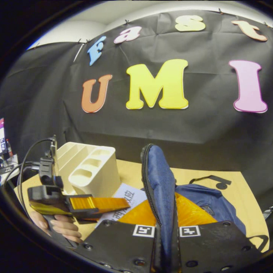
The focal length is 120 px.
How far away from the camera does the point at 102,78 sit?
74.0 centimetres

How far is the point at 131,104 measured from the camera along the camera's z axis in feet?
2.139

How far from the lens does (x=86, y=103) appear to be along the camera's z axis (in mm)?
844

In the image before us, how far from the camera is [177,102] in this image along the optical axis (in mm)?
531

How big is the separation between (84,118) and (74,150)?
1.198ft

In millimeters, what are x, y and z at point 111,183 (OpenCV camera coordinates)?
(-105, 200, 449)

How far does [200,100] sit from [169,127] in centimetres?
20.3

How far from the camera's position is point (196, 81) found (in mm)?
462

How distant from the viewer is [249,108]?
0.350 m

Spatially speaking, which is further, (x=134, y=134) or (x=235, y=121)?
(x=134, y=134)

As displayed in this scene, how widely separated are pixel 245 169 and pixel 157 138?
490 mm

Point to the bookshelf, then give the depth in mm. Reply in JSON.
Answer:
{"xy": [89, 170], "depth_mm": 389}

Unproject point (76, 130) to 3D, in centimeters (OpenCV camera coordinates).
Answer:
(-50.3, -6.2, 94.4)

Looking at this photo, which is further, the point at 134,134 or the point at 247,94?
the point at 134,134

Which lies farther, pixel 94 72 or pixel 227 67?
pixel 94 72

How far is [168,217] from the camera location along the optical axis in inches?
3.15

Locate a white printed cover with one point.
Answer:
[124,195]

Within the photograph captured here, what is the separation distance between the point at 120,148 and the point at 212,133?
51.4cm

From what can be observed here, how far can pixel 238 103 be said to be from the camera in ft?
1.233
